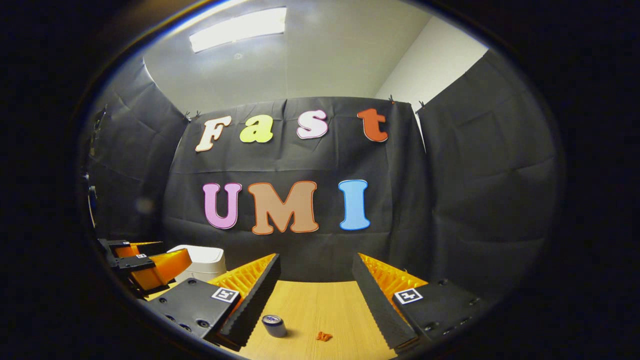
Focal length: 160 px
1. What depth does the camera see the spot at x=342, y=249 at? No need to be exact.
32 inches
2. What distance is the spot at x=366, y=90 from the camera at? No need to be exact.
72 inches
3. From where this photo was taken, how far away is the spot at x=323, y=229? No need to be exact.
32 inches
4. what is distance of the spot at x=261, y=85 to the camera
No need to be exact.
67 inches
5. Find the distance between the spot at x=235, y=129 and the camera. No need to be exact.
38 inches
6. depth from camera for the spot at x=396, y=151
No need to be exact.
34 inches
